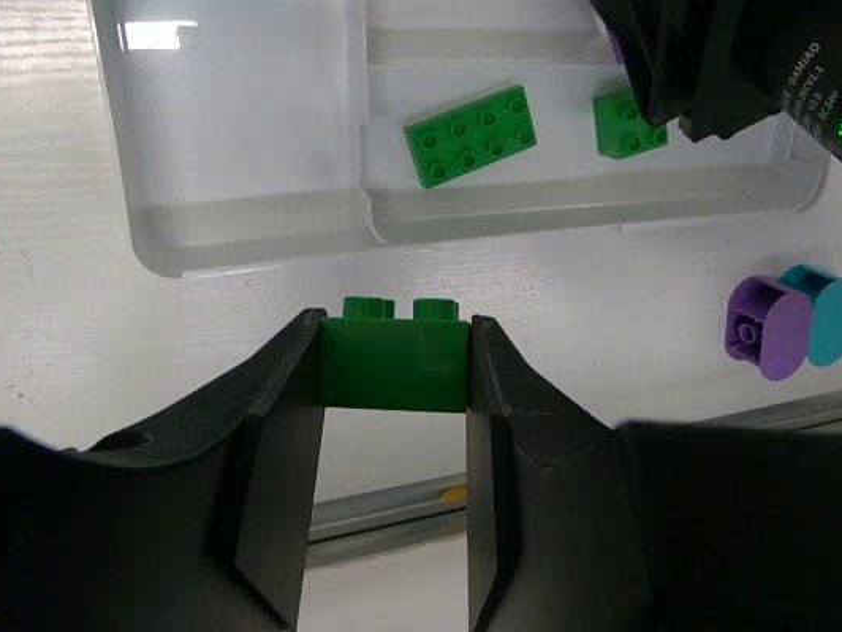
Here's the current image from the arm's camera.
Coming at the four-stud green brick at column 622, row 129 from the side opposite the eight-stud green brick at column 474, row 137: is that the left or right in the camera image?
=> right
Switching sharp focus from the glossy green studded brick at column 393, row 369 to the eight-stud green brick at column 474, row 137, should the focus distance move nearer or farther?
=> farther
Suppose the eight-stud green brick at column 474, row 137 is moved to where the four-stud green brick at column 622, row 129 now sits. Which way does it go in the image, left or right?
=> right
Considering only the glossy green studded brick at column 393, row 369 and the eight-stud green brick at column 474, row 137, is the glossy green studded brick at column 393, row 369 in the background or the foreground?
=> the foreground
